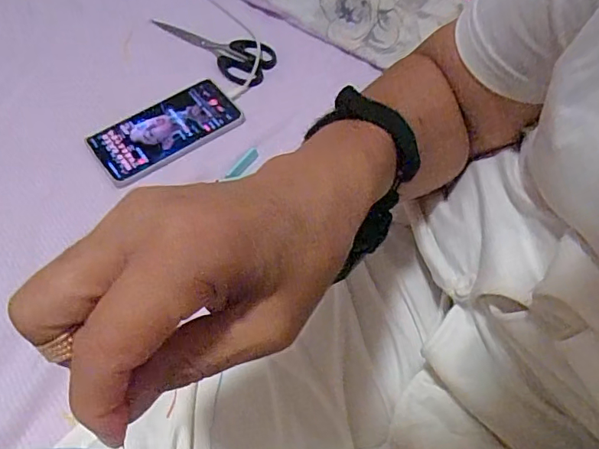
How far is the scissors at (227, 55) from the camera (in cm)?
63.4
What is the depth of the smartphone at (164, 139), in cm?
55.1
